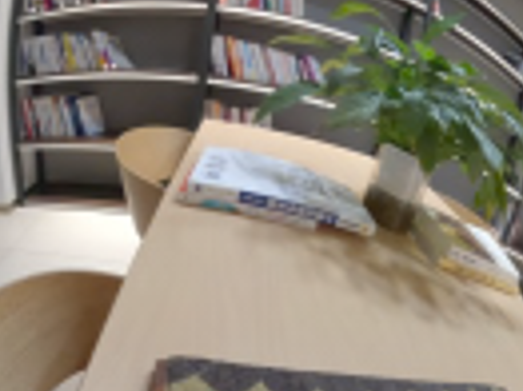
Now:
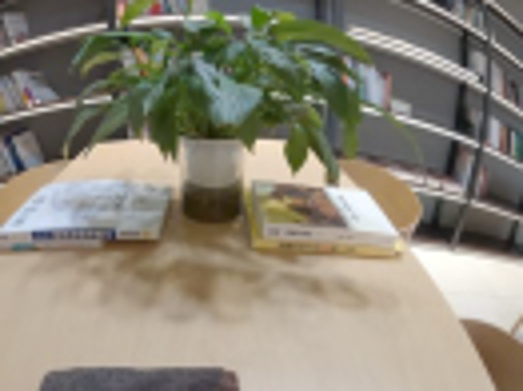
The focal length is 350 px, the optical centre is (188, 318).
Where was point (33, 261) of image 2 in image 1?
[242, 225]
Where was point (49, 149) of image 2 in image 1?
[112, 119]
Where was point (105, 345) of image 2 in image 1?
[385, 334]
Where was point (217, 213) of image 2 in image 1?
[396, 223]
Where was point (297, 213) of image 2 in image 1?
[463, 241]
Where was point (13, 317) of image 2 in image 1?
[261, 286]
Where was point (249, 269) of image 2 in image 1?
[444, 283]
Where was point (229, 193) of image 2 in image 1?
[412, 208]
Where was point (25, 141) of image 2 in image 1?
[89, 105]
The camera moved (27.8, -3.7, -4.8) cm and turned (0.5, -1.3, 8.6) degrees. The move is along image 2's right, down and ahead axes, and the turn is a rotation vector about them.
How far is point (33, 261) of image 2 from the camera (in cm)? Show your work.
Same point in image 1: (242, 225)
Lens distortion: too large to triangulate
Estimated depth ≈ 46.0 cm
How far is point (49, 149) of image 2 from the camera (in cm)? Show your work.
Same point in image 1: (112, 119)
Lens distortion: too large to triangulate
Estimated depth ≈ 185.9 cm
